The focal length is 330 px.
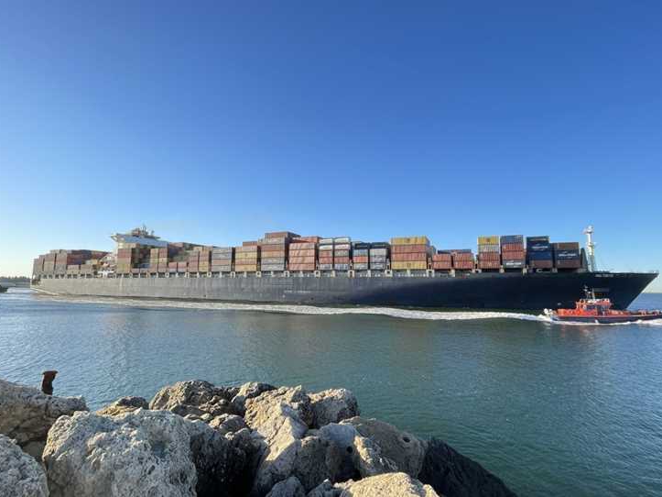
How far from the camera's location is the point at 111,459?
11.3 feet

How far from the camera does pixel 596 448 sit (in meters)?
9.63

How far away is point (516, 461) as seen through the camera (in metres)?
8.76

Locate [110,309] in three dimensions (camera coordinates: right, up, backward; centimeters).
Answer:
(-3411, -950, -4931)

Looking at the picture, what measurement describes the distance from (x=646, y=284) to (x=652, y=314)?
16.7 feet

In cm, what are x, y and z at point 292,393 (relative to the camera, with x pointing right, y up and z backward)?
(-95, -353, -795)

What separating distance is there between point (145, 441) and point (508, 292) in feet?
155

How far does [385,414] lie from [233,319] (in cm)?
2983

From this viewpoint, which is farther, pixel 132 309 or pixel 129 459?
pixel 132 309

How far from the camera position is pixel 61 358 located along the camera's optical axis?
18.3 meters

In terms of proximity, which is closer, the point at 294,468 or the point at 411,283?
the point at 294,468

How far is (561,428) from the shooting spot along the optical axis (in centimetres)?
1085

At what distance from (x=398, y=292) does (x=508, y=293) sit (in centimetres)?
1401

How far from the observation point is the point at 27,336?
24936 mm

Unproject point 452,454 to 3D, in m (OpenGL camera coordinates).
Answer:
(2.85, -4.88, -7.96)

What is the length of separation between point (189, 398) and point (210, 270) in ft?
201

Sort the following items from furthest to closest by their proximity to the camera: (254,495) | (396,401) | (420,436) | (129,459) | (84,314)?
(84,314), (396,401), (420,436), (254,495), (129,459)

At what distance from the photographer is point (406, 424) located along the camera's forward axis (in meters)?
10.7

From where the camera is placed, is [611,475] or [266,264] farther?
[266,264]

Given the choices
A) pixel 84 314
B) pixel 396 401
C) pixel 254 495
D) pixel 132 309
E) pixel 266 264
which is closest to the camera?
pixel 254 495

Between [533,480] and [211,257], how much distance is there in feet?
217

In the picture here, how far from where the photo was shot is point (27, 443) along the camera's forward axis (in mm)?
4867

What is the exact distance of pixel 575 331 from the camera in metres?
31.7
